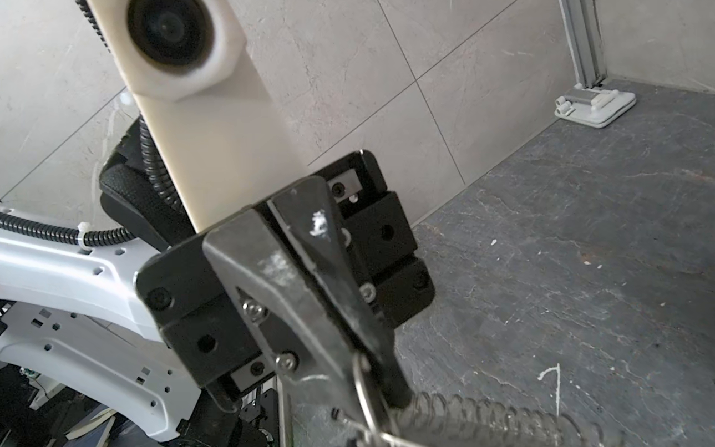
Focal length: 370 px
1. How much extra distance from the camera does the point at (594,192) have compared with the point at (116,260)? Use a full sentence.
The point at (594,192) is farther from the camera than the point at (116,260) by 24.0 cm.
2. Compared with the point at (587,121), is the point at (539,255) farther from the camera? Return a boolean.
false
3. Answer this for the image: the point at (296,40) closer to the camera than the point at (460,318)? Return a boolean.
false
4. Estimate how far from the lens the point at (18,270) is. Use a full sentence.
From where the picture was taken, the point at (18,270) is about 26.3 cm away.
